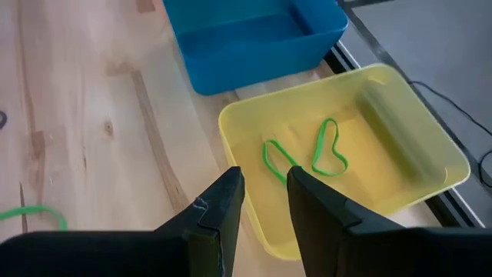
In the tool frame, the blue basket @ [231, 55] is offset from the fingertips by 23 mm to the left, 45 mm up and 153 mm forward.
The approach-axis offset between the TCP and the yellow basket @ [430, 154] is 113 mm.
To line up with the yellow basket @ [430, 154], the gripper must shift right.
